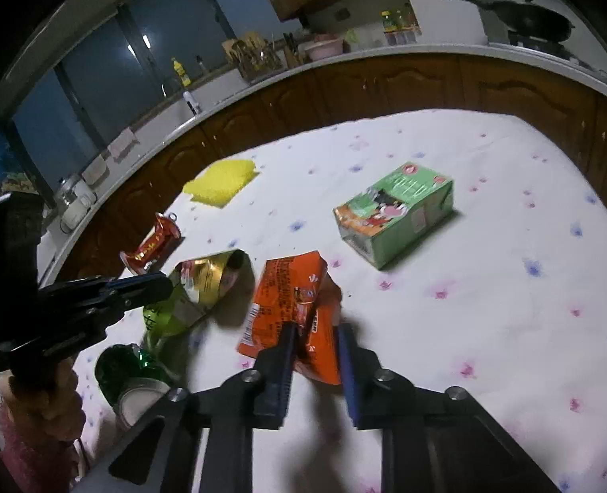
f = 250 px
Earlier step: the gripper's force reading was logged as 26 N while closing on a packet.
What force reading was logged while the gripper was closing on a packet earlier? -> 26 N
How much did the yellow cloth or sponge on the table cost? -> The photo can't show its price.
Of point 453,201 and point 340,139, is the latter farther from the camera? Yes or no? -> yes
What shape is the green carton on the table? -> A rectangular box
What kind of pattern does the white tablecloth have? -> It has small pink and blue blotches scattered across it.
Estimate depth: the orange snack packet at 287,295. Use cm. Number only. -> 12.6
